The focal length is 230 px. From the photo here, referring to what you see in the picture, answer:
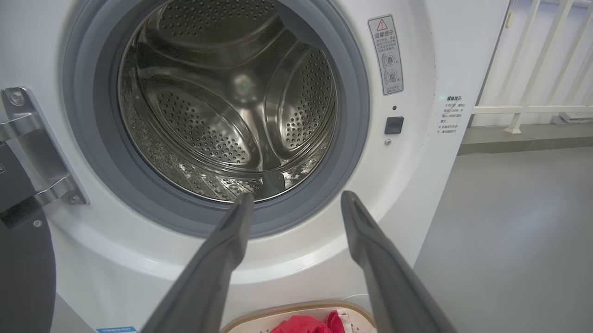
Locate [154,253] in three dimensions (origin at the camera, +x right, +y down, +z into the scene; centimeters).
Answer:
(-22.7, 11.9, 34.9)

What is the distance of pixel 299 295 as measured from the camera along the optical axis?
0.428 metres

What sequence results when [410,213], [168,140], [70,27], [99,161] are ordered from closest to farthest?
[70,27], [99,161], [410,213], [168,140]

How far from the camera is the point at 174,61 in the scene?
1.780ft

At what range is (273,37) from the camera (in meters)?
0.517

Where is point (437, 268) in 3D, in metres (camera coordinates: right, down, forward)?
(0.427, 0.278, 0.684)

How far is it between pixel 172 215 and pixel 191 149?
1.296ft

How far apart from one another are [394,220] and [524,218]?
917mm

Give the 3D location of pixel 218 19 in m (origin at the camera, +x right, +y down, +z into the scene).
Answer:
(-0.177, -0.355, 0.488)

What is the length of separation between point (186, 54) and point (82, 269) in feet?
1.592

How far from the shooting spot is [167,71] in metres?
0.561

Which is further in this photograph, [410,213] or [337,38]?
[410,213]

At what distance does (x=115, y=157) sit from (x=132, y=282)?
0.703 ft

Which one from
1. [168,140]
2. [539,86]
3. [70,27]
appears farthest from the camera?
[539,86]

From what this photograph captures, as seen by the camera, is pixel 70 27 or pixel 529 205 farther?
pixel 529 205

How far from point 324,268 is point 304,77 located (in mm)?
457

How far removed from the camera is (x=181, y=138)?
0.653m

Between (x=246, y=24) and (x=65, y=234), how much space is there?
512mm

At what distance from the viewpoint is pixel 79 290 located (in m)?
0.353

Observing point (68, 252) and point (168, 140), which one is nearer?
point (68, 252)

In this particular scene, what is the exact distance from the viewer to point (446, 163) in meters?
0.322

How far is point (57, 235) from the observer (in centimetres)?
29.2

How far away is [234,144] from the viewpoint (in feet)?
2.220
